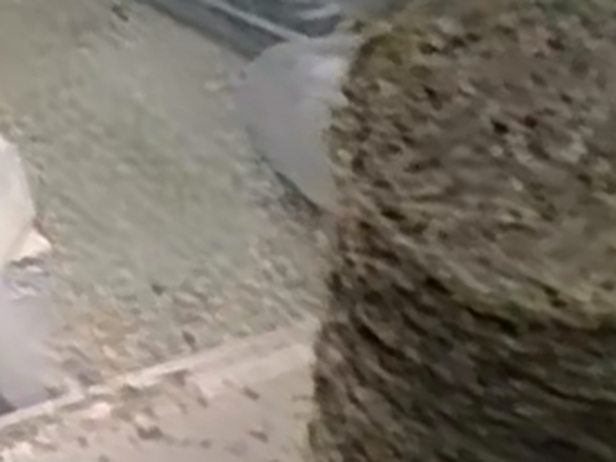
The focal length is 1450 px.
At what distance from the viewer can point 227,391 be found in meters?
0.92

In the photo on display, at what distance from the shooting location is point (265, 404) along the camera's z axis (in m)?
0.91

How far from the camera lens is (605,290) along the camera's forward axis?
0.57 meters

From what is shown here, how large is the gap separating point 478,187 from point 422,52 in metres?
0.08

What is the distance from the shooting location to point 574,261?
57.6cm

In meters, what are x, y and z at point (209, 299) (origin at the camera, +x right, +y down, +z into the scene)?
(-0.136, 0.094, 2.008)

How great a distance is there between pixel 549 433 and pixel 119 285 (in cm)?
142.8

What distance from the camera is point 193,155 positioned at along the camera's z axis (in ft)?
7.23

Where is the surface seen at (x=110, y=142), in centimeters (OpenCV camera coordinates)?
(-30.4, -13.7, 222.9)

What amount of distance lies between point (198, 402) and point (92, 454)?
0.268 feet

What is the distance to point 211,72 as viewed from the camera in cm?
231.8

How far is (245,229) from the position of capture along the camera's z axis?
214.6 cm

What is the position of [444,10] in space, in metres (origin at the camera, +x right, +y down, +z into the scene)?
(0.062, -0.103, 0.689)

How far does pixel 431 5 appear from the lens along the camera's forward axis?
2.252ft

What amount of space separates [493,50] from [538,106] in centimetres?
3.8

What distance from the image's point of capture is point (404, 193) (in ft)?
1.97
